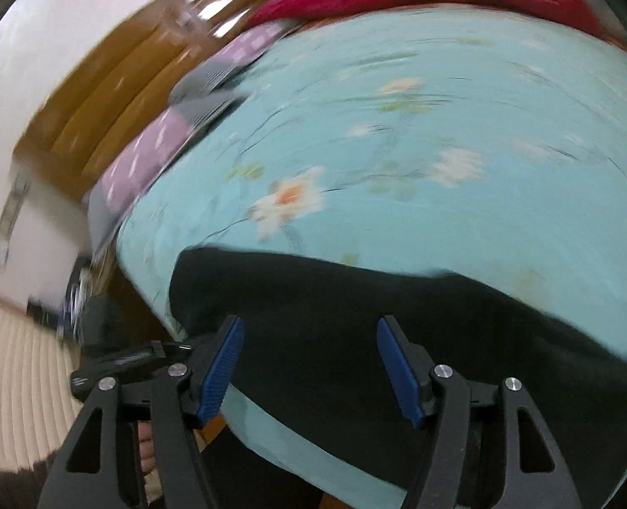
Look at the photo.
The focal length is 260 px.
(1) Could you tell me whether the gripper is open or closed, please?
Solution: It is open.
(2) How far is the spot at (439, 273) from me, looking through this camera (m)?
Solution: Roughly 0.190 m.
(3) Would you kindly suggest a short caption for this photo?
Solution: Black cloth on a floral bed
(4) Quick check: how far is the point at (354, 312) from the sheet at (438, 144) (m)?
Solution: Roughly 0.209 m.
(5) Which has the larger distance to the camera, the point at (354, 312) or the sheet at (438, 144)?
Solution: The sheet.
(6) distance from camera to the spot at (218, 381) (m)?
Solution: Roughly 0.081 m.
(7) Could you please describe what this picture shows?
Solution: A black piece of fabric lies at the edge of a bed with a light blue floral sheet, pink and grey pillows and a brown headboard, with gripper fingers in the foreground.
